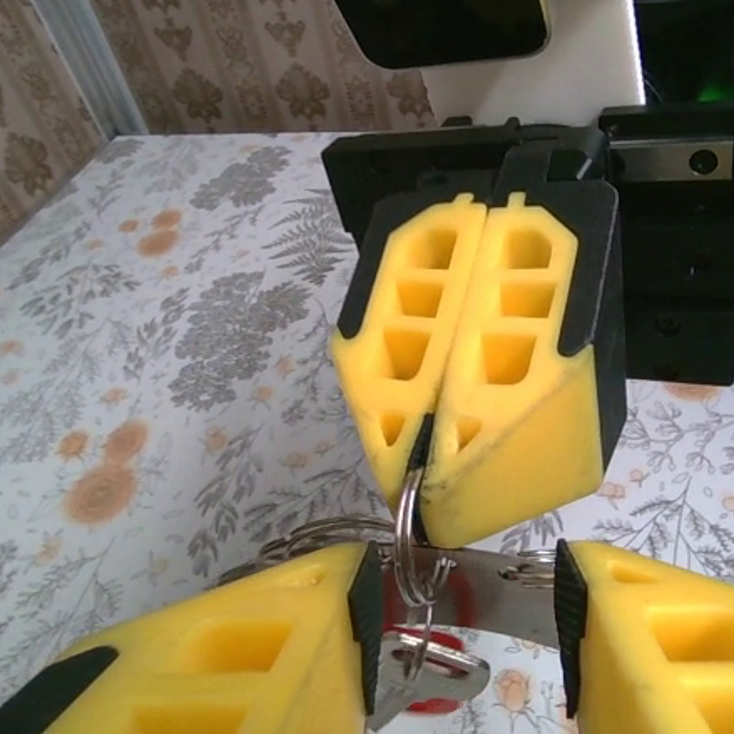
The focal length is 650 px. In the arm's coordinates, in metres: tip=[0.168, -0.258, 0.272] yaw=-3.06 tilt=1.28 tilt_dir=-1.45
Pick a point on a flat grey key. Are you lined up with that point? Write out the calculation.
Flat grey key: at (492, 592)
Where the gripper would land if lowered vertically: below the image
Error right in the image: about 0.002 m
Error up in the image: about 0.010 m
Image right, in the arm's axes = (cos(yaw), sin(yaw)) = (cos(-3.06), sin(-3.06)) = (-0.997, -0.082)
Image up, in the arm's axes = (-sin(yaw), cos(yaw)) = (0.082, -0.997)
Move = error right * image right + error up * image up = 0.002 * (-0.997, -0.082) + 0.010 * (0.082, -0.997) = (-0.001, -0.010) m
Target = tip + move = (0.168, -0.258) + (-0.001, -0.010) = (0.167, -0.268) m
Distance to move = sqrt((-0.001)^2 + (-0.010)^2) = 0.010 m
Lined up (within 0.02 m)? 0.010 < 0.02, so yes
